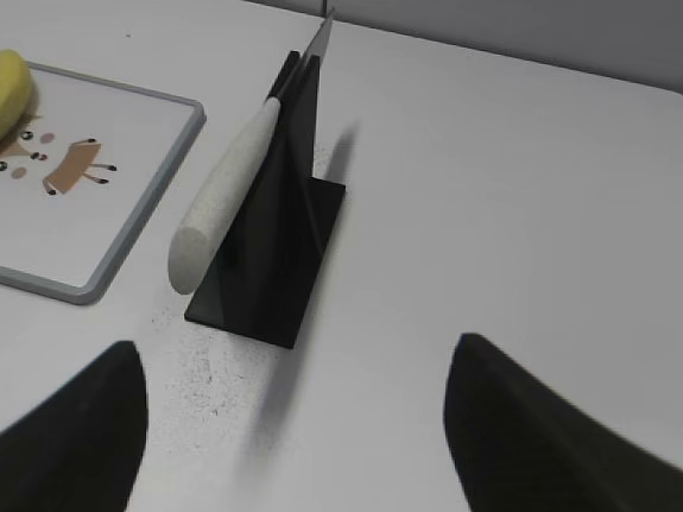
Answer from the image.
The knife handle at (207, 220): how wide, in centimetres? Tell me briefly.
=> Measured across, the knife handle at (207, 220) comes to 2.0 centimetres.
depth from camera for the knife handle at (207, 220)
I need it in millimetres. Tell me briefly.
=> The distance from the camera to the knife handle at (207, 220) is 258 millimetres.
